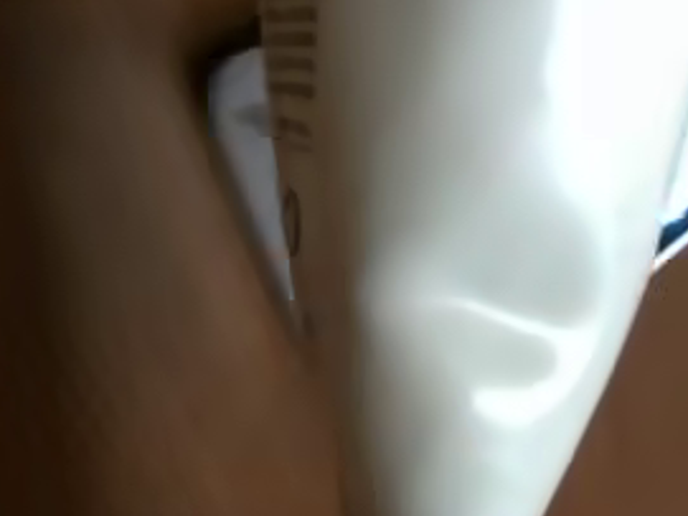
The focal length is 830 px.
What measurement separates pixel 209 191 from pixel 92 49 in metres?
0.038

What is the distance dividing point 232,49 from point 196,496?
98mm

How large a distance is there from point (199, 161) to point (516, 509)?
0.124 meters

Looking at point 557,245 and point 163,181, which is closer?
point 557,245

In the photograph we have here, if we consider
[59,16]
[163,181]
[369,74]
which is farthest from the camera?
[163,181]

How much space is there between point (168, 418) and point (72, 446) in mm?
22

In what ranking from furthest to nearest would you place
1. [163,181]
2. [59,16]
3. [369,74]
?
[163,181]
[59,16]
[369,74]

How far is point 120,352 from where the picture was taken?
16.8 cm

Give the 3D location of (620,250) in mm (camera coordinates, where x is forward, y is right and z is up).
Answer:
(71, 25, 1)

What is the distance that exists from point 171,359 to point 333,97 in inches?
4.68

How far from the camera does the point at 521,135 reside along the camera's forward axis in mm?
66

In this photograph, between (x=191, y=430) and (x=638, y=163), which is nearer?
(x=638, y=163)

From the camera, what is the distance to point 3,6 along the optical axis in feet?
0.476

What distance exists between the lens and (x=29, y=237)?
15.2 centimetres

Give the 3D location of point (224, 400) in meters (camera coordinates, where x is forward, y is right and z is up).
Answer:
(0.190, -0.026, -0.032)

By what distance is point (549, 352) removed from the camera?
71 millimetres

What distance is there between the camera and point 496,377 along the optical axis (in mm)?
70

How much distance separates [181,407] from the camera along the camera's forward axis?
0.181 m

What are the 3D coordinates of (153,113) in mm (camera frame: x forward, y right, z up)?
(170, -37, 29)

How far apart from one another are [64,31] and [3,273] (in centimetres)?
4.4

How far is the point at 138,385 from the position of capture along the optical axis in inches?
6.80

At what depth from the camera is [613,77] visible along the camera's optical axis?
6.6 cm
